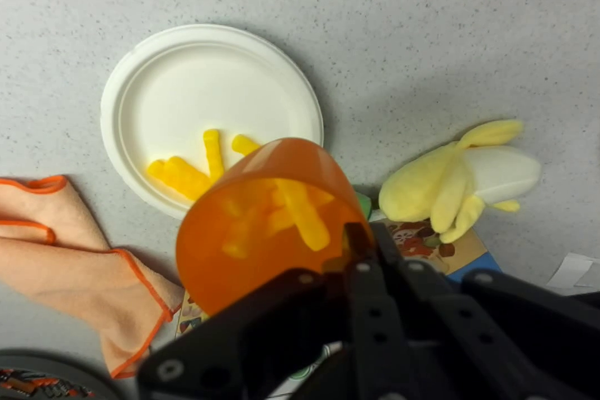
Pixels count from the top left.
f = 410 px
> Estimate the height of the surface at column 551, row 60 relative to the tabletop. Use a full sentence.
Relative to the tabletop, the height of the surface at column 551, row 60 is 0.0 centimeters.
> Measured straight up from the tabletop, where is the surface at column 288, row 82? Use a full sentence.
The surface at column 288, row 82 is 1.6 centimeters above the tabletop.
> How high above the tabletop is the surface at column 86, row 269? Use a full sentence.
Measured up from the tabletop, the surface at column 86, row 269 is at 2.1 centimeters.
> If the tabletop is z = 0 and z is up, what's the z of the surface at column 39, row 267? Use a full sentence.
The surface at column 39, row 267 is 2.5 centimeters above the tabletop.
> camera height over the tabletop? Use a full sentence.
The camera is 32.0 centimeters above the tabletop.
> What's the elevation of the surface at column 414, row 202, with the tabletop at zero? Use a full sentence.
Relative to the tabletop, the height of the surface at column 414, row 202 is 4.6 centimeters.
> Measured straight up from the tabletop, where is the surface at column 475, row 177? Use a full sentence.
The surface at column 475, row 177 is 5.0 centimeters above the tabletop.
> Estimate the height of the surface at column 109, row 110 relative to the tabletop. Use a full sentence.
The surface at column 109, row 110 is 1.8 centimeters above the tabletop.
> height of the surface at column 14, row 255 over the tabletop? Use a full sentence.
The surface at column 14, row 255 is 2.5 centimeters above the tabletop.
